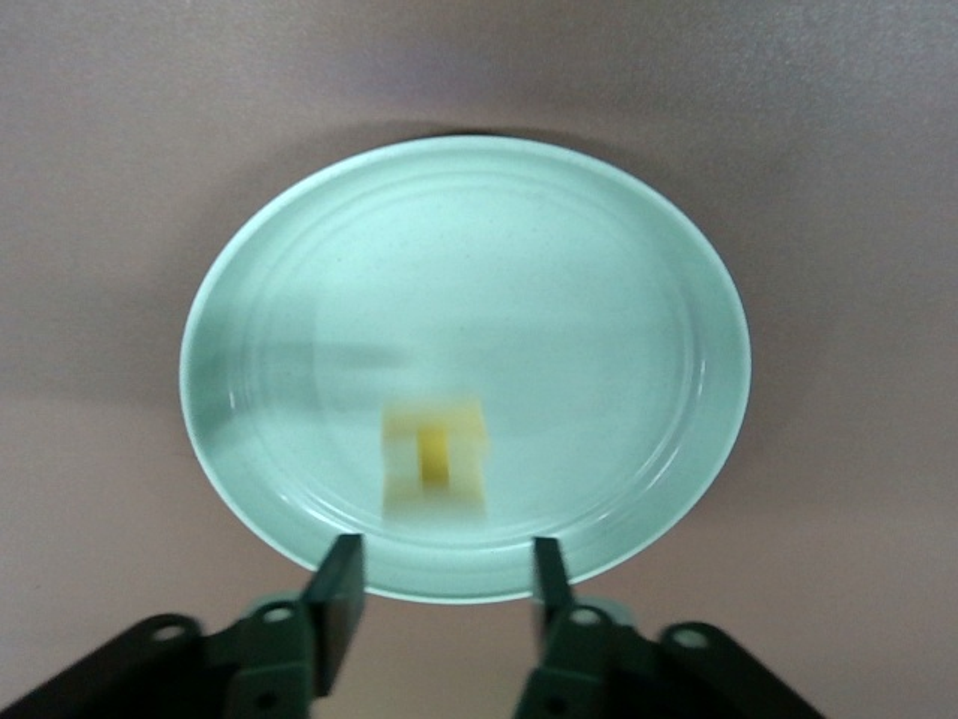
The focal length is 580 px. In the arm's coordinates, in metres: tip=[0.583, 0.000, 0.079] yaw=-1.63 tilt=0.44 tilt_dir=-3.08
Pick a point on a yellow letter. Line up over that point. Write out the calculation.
Yellow letter: pixel (433, 459)
Where the gripper would land: (445, 420)
Offset right in the image ~ -0.006 m
Offset up in the image ~ -0.019 m
Image right, in the arm's axes = (cos(yaw), sin(yaw)) = (cos(-1.63), sin(-1.63)) = (-0.059, -0.998)
Image up, in the arm's axes = (-sin(yaw), cos(yaw)) = (0.998, -0.059)
Move = offset right * image right + offset up * image up = -0.006 * (-0.059, -0.998) + (-0.019) * (0.998, -0.059) = (-0.019, 0.007) m
Target = tip + move = (0.583, 0.000) + (-0.019, 0.007) = (0.564, 0.007) m
Distance to move = sqrt((-0.019)**2 + 0.007**2) = 0.02025 m
Already lined up (within 0.02 m)? 0.02025 >= 0.02, so no
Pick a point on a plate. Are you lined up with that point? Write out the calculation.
Plate: pixel (494, 298)
Where the gripper would land: (445, 420)
Offset right in the image ~ 0.020 m
Offset up in the image ~ 0.052 m
Image right, in the arm's axes = (cos(yaw), sin(yaw)) = (cos(-1.63), sin(-1.63)) = (-0.059, -0.998)
Image up, in the arm's axes = (-sin(yaw), cos(yaw)) = (0.998, -0.059)
Move = offset right * image right + offset up * image up = 0.020 * (-0.059, -0.998) + 0.052 * (0.998, -0.059) = (0.051, -0.023) m
Target = tip + move = (0.583, 0.000) + (0.051, -0.023) = (0.634, -0.023) m
Distance to move = sqrt(0.051**2 + (-0.023)**2) = 0.056 m
Lined up (within 0.02 m)? 0.056 >= 0.02, so no
